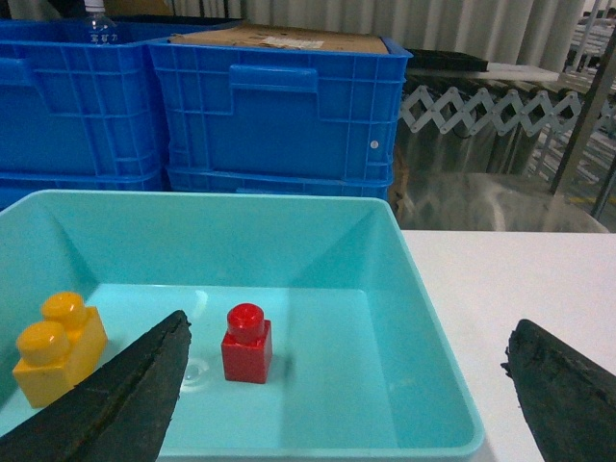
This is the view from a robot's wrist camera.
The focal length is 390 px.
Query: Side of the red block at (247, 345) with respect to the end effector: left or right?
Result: left
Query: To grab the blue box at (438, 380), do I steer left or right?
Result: right
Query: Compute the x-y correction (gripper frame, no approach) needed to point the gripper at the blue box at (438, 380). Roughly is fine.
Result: right 5 centimeters / down 9 centimeters
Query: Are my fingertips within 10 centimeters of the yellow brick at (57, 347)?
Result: no
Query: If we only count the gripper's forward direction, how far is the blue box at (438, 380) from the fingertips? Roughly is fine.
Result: about 6 centimeters
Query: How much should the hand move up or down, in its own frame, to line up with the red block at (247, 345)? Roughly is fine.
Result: down 13 centimeters
